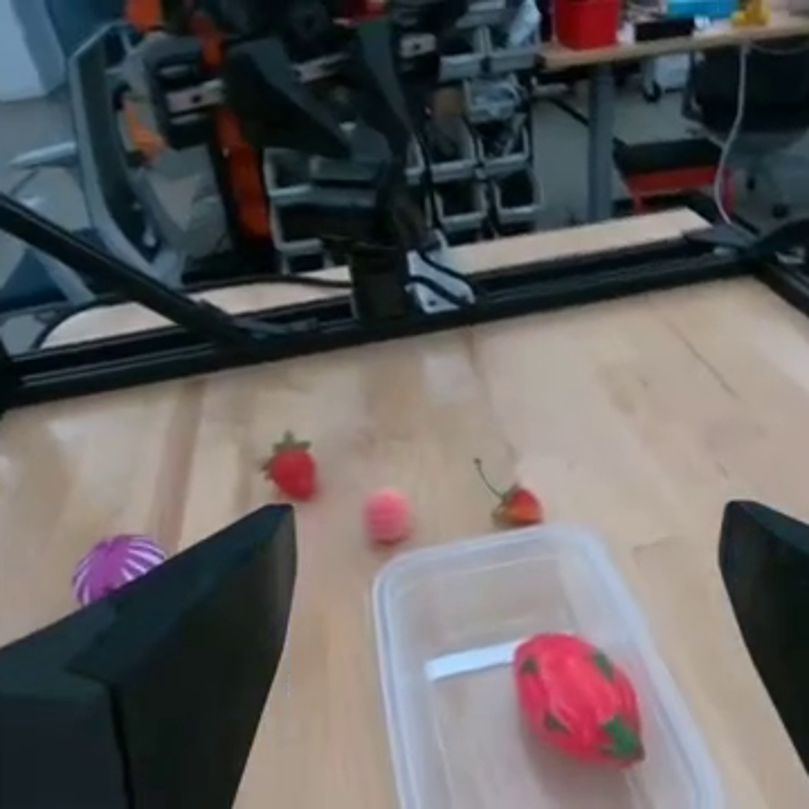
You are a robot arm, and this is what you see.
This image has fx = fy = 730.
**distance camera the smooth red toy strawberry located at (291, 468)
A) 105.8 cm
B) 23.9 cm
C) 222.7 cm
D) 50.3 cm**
D

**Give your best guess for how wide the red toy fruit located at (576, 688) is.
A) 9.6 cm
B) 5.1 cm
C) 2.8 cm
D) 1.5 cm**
B

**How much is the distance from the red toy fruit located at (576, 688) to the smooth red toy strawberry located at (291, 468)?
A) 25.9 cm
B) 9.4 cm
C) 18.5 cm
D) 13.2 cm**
A

